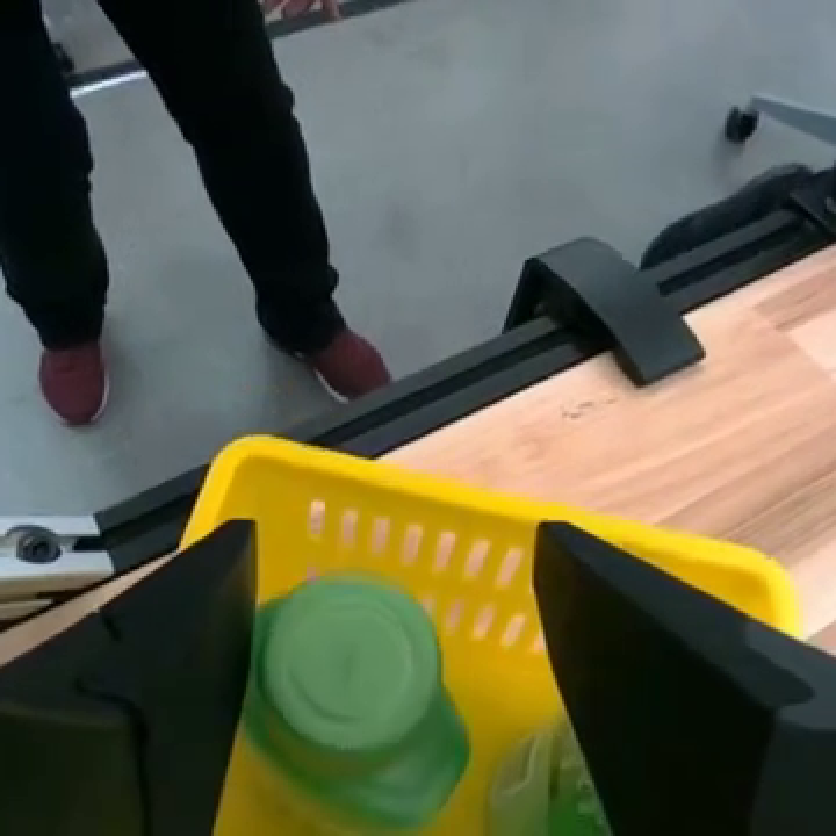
Fingertips to the yellow basket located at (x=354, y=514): how far?
A. 1.0 inches
B. 1.7 inches
B

how much do we shift the wrist sideways to center the fingers on the small green bottle located at (x=354, y=723)
In inches, please.
left 0.3 inches

In the wrist cam view, is the small green bottle located at (x=354, y=723) up or down from where the gripper points, and by how much? In inches, please.
down 0.4 inches

